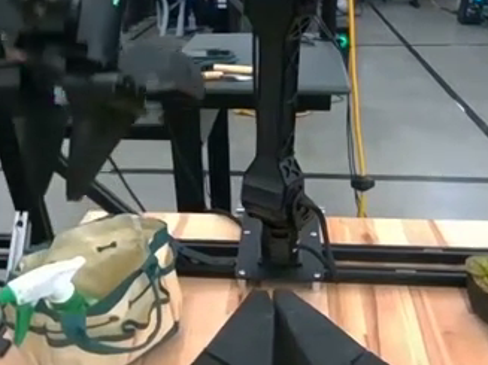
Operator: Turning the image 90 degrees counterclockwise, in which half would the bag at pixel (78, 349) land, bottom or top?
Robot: Bottom
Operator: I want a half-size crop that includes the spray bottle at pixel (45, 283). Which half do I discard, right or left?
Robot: Right
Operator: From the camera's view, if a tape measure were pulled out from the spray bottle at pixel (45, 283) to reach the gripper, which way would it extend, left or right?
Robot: Right
